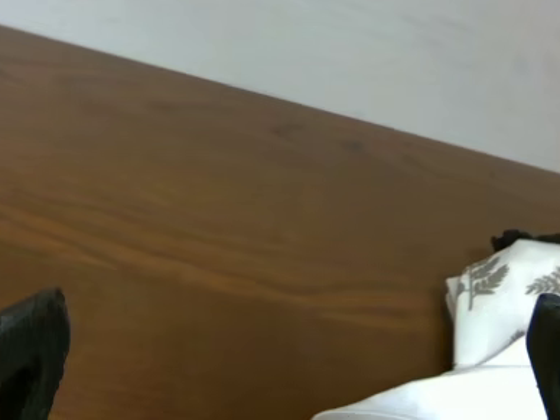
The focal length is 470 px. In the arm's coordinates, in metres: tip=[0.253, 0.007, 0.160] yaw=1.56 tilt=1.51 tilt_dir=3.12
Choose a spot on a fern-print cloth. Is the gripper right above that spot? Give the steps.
Fern-print cloth: at (537, 267)
Going straight down, the gripper lands: below the image
Error right in the image ≈ 0.178 m
Error up in the image ≈ 0.166 m
Image right, in the arm's axes = (cos(yaw), sin(yaw)) = (cos(1.56), sin(1.56)) = (0.011, 1.000)
Image up, in the arm's axes = (-sin(yaw), cos(yaw)) = (-1.000, 0.011)
Move = error right × image right + error up × image up = 0.178 × (0.011, 1.000) + 0.166 × (-1.000, 0.011) = (-0.164, 0.180) m
Goal = tip + move = (0.253, 0.007) + (-0.164, 0.180) = (0.089, 0.187) m
Length of the move = √((-0.164)² + 0.180²) = 0.244 m
Lined up (within 0.02 m)? 0.244 ≥ 0.02, so no
